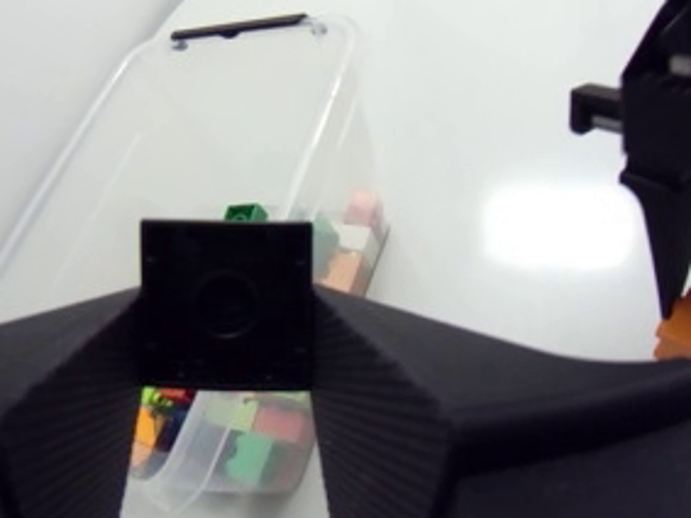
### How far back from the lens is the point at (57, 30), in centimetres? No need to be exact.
around 58 cm

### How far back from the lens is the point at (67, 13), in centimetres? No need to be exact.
around 59 cm

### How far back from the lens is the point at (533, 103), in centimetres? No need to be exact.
around 45 cm

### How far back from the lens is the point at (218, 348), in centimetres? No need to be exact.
around 10 cm

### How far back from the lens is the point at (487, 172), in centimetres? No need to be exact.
around 43 cm

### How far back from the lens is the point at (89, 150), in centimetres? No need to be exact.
around 33 cm

